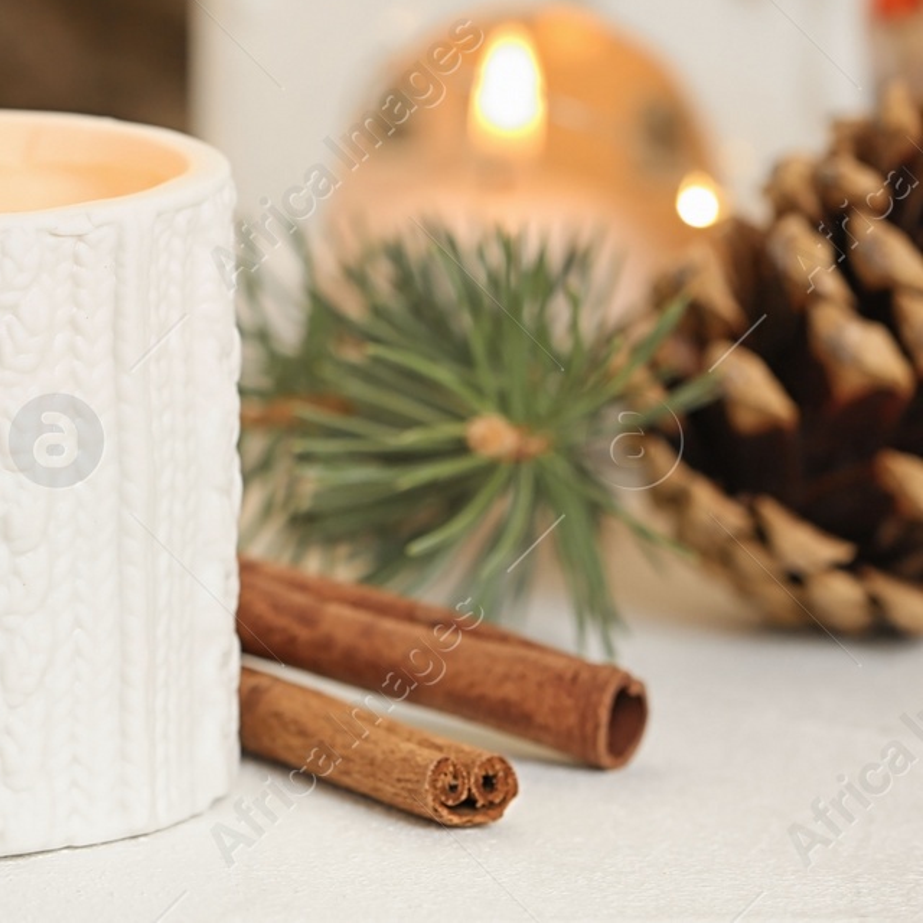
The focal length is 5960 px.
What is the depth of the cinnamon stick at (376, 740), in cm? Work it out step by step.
Edges: (239, 706), (510, 805)
Actual span: about 3.6 cm
Apparent span = sqrt((510 - 239)^2 + (805 - 706)^2) = 289 px
Distance from the camera = focal length * actual span / apparent span = 5960 * 3.6 / 289 = 74.2 cm
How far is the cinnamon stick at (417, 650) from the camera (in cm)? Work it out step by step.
Edges: (239, 596), (644, 729)
Actual span: about 5.5 cm
Apparent span = sqrt((644 - 239)^2 + (729 - 596)^2) = 426 px
Distance from the camera = focal length * actual span / apparent span = 5960 * 5.5 / 426 = 76.9 cm
